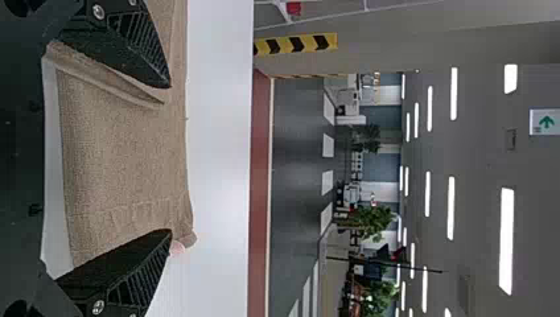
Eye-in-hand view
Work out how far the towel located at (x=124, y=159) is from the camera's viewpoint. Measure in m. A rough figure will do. 0.3 m
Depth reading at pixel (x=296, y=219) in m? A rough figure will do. 4.4 m
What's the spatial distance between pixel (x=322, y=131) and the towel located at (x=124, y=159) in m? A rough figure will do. 6.3 m
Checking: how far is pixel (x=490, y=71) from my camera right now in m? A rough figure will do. 4.0 m
